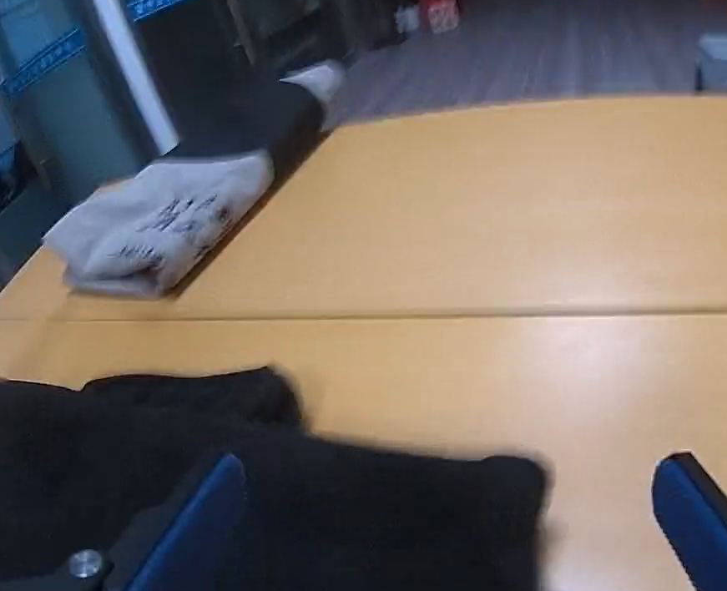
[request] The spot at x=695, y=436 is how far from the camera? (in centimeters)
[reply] Estimated at 22.5 centimeters.
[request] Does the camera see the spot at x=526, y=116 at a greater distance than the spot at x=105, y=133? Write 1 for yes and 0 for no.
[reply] 0
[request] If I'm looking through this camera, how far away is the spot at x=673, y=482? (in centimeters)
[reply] It's 8.7 centimeters away.
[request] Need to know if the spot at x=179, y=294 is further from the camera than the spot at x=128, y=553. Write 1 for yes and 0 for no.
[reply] 1
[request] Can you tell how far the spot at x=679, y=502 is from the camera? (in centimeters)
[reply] Somewhere near 8.4 centimeters.
